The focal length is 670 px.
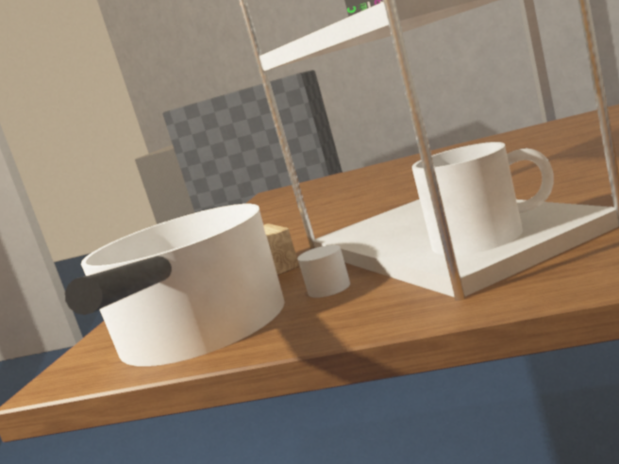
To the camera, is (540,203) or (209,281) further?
(540,203)

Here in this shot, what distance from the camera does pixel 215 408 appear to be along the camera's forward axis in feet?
7.039

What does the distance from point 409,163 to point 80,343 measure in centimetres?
72.3

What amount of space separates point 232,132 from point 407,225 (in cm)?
127.8

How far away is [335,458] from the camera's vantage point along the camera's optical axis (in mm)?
1675

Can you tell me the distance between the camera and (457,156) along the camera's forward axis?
64.0 cm

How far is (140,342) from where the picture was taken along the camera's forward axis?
1.896ft

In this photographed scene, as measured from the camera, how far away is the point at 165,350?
57.2 centimetres

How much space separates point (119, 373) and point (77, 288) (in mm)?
223

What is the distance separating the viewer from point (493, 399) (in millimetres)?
1736

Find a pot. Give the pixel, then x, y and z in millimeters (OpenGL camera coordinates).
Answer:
[192,290], at (-98, -49, -560)

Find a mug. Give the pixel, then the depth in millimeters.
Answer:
(479, 195), 568 millimeters

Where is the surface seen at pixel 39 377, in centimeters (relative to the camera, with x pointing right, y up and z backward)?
(-25.6, -13.8, -63.6)

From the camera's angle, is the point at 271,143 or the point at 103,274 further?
the point at 271,143

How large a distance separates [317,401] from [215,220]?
139.8 centimetres

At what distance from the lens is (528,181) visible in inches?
33.37

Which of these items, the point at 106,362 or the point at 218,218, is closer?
the point at 106,362

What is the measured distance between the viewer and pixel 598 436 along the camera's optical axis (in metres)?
1.468

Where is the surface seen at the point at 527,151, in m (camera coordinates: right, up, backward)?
(0.194, 0.072, -0.592)

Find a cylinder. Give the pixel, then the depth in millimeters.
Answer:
(324, 271), 626 millimeters
